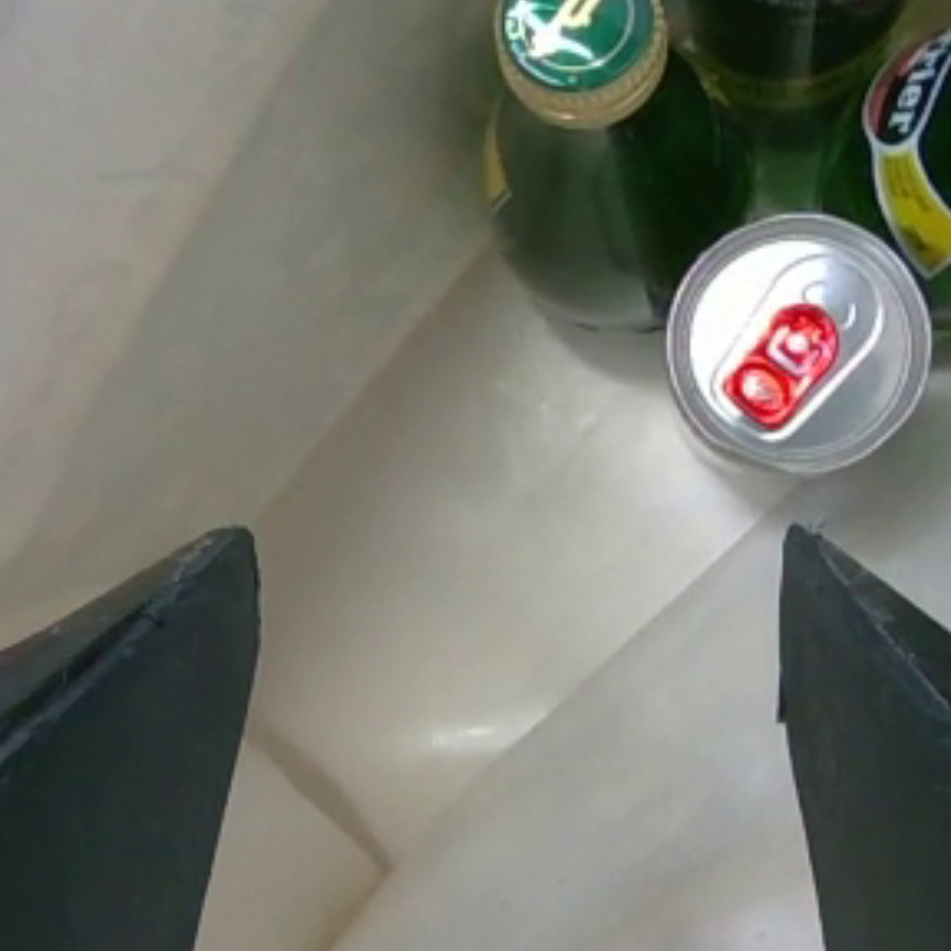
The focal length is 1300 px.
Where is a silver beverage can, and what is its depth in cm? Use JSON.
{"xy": [800, 341], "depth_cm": 25.5}
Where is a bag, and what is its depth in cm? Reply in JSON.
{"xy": [80, 259], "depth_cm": 22.6}
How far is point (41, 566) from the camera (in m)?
0.289
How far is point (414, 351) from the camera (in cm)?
39.7
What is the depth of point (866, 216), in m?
0.296
